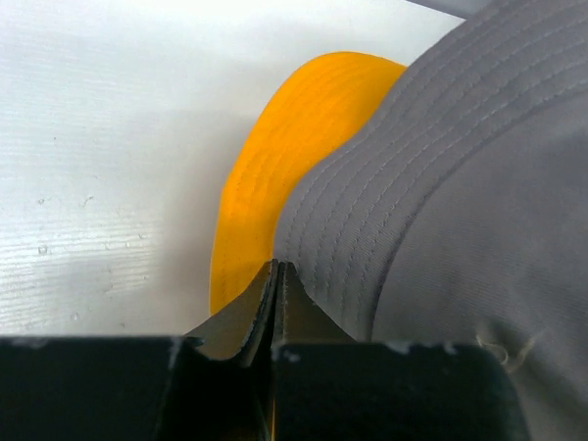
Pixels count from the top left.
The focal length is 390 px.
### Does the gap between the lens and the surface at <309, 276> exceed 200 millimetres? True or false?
False

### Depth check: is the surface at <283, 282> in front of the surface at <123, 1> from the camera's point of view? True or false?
True

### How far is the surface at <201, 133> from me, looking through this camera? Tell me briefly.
Estimated at 282 millimetres.

